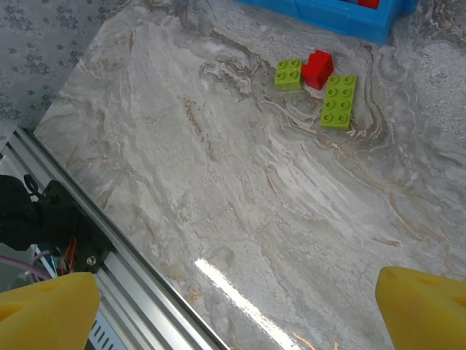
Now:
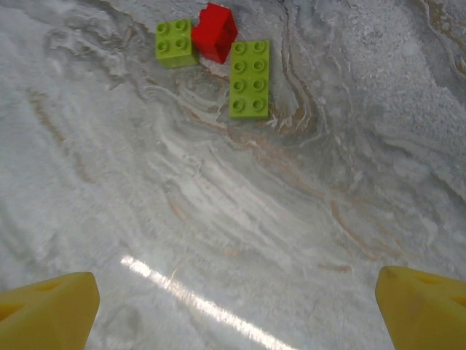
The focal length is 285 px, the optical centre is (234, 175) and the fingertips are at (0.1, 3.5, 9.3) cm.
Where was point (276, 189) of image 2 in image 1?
[347, 179]
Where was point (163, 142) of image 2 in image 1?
[269, 139]
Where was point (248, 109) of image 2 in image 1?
[334, 121]
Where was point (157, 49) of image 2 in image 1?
[276, 77]
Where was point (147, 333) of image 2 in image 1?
[237, 269]
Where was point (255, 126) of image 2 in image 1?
[338, 134]
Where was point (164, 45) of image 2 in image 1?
[281, 75]
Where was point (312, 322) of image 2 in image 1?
[363, 280]
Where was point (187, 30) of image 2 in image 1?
[298, 66]
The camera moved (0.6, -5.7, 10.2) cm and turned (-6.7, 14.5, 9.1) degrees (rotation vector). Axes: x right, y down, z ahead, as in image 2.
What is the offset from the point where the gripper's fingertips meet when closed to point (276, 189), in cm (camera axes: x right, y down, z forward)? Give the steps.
Same point in image 1: (347, 179)
Lens distortion: small
With the camera's turn undone = (347, 179) rotated by (6.7, -14.5, -9.1) degrees = (267, 135)
Disparity in y = 135 − 189 = -54 px
Pixels from centre = 135 − 175 = -40 px
Depth = (focal length × move down − pixels from centre × move ahead) / disparity = (285 × (-5.7) − (-40) × 10.2) / (-54) = (-1624.5 − (-408)) / (-54) = -1216.5 / (-54) = 22.5 cm
Right of the camera = (x − centre x) × depth / focal length = (276 − 234) × 22.5 / 285 = 3.3 cm
Down from the camera = (y − centre y) × depth / focal length = (189 − 175) × 22.5 / 285 = 1.1 cm
Offset = (right, down, depth) − fingertips = (3.3, 1.1, 22.5) − (0.1, 3.5, 9.3) = (3.2, -2.4, 13.2) cm
Between the fingers? no
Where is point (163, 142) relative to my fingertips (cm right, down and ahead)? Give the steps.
Same point in image 1: (269, 139)
Lens distortion: small
With the camera's turn undone = (269, 139) rotated by (6.7, -14.5, -9.1) degrees = (188, 105)
Disparity in y = 105 − 142 = -37 px
Pixels from centre = 105 − 175 = -70 px
Depth = (focal length × move down − pixels from centre × move ahead) / disparity = (285 × (-5.7) − (-70) × 10.2) / (-37) = (-1624.5 − (-714)) / (-37) = -910.5 / (-37) = 24.6 cm
Right of the camera = (x − centre x) × depth / focal length = (163 − 234) × 24.6 / 285 = -6.1 cm
Down from the camera = (y − centre y) × depth / focal length = (142 − 175) × 24.6 / 285 = -2.8 cm
Offset = (right, down, depth) − fingertips = (-6.1, -2.8, 24.6) − (0.1, 3.5, 9.3) = (-6.2, -6.3, 15.3) cm
Between the fingers? no
